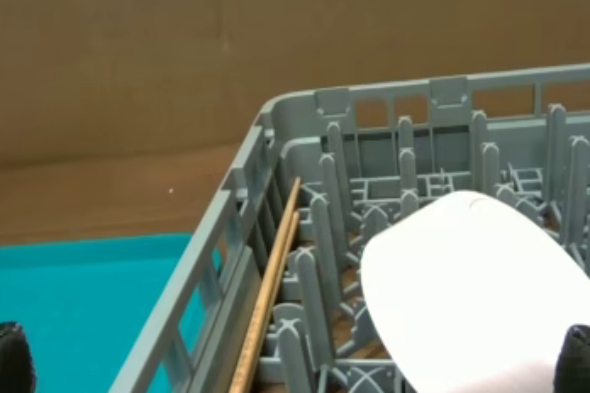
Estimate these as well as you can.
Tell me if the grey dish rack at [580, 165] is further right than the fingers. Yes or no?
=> yes
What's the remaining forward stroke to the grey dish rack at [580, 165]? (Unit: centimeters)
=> 24.9 cm
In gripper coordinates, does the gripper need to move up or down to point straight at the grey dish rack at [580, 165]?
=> down
